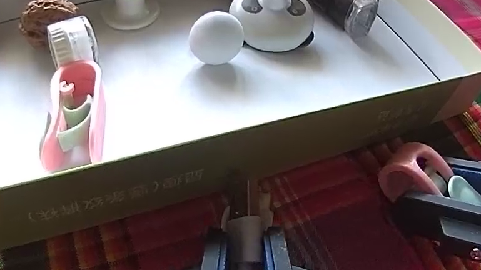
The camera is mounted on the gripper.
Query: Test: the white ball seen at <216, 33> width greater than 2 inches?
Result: No.
